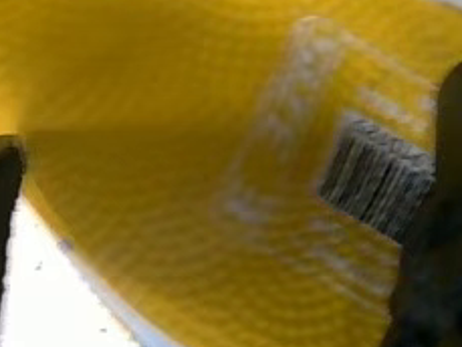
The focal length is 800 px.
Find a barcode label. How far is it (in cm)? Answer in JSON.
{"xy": [376, 180], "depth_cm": 10.0}
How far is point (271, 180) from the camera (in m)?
0.103
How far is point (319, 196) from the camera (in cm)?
10.2
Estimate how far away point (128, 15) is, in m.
0.104
